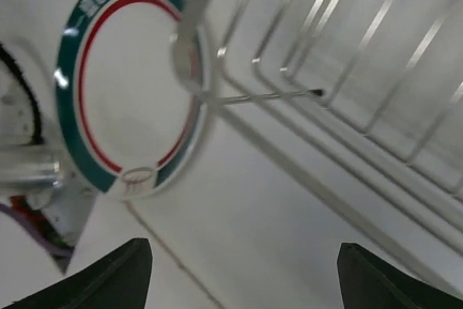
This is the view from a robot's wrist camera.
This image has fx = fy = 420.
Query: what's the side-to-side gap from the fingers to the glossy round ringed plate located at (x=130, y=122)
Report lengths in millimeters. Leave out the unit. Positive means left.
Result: 103
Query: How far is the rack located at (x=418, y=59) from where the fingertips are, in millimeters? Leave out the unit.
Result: 176
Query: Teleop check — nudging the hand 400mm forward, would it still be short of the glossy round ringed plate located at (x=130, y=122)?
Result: No.
